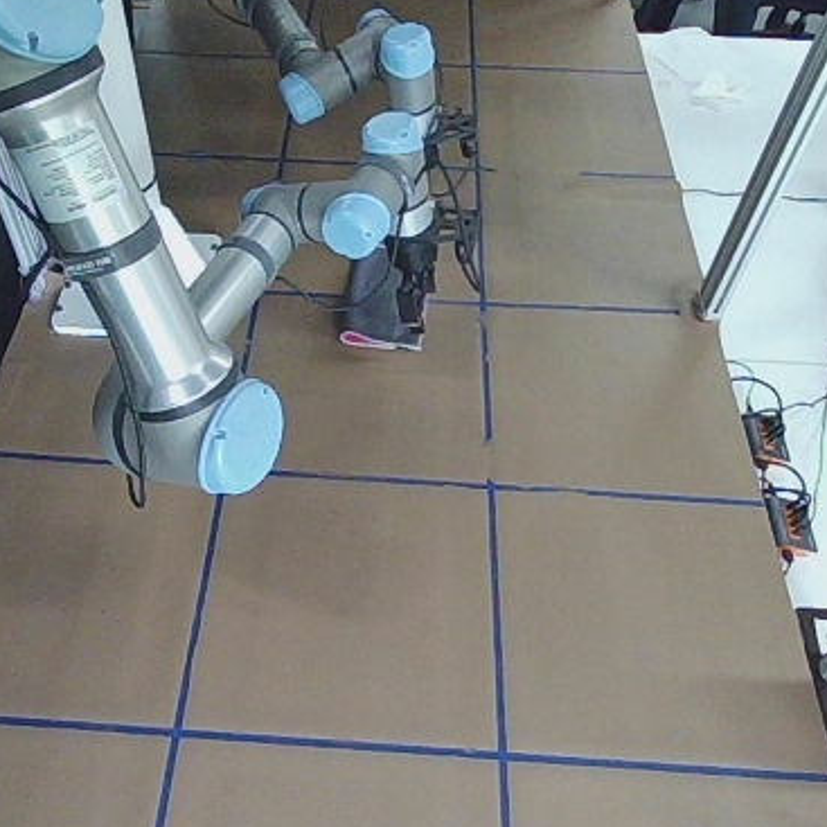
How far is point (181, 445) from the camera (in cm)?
80.3
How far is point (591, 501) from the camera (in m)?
1.229
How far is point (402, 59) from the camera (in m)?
1.220
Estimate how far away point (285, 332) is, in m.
1.435
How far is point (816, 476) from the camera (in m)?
1.373
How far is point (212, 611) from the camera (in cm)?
112.2
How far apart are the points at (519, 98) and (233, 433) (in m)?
1.454
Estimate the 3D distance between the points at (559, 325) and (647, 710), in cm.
69.7
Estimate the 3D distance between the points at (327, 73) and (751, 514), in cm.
93.4
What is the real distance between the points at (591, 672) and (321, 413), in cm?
56.5
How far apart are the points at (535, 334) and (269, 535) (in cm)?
60.2
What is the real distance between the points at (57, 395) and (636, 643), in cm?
95.4
